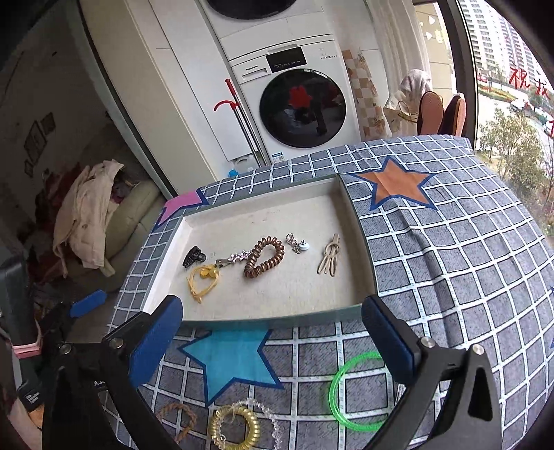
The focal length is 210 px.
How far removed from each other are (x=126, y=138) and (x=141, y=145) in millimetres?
109

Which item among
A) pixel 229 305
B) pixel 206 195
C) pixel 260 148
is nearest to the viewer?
pixel 229 305

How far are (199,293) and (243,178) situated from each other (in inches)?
11.23

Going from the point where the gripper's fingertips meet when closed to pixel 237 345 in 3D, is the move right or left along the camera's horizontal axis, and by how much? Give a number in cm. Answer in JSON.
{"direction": "left", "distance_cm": 3.7}

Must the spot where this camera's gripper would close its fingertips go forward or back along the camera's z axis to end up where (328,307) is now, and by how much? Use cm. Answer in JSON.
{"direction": "forward", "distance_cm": 7.3}

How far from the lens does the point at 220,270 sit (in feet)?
0.945

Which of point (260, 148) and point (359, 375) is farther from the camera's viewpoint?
point (260, 148)

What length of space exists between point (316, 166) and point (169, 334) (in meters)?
0.391

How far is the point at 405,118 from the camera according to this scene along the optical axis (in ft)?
2.221

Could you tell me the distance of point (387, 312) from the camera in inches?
3.18

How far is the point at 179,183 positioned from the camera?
1.079m

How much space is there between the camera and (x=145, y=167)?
39.28 inches

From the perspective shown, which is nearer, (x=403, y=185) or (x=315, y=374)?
(x=315, y=374)

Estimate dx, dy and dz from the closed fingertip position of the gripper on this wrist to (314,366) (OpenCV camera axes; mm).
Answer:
(39, 83, 37)

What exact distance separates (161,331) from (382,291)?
0.655 ft

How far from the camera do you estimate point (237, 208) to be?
35.7 centimetres

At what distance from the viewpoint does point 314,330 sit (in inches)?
7.58

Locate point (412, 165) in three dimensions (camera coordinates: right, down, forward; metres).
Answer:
(0.255, -0.127, 0.307)

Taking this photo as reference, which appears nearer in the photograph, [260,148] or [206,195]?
[206,195]

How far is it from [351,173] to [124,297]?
0.484 meters

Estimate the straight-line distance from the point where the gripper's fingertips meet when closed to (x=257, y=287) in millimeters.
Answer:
124

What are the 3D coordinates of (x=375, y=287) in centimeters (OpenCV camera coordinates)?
(9.2, 4.5, 16.9)

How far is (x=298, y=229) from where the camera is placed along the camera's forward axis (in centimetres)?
29.3

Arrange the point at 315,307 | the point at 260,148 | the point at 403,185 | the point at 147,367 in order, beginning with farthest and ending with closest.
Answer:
the point at 260,148 > the point at 403,185 > the point at 315,307 > the point at 147,367

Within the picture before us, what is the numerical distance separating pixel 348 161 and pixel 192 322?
0.377 m

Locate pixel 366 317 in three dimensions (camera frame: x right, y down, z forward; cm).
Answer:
(4.8, 4.1, 9.4)

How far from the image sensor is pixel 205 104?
1.034 m
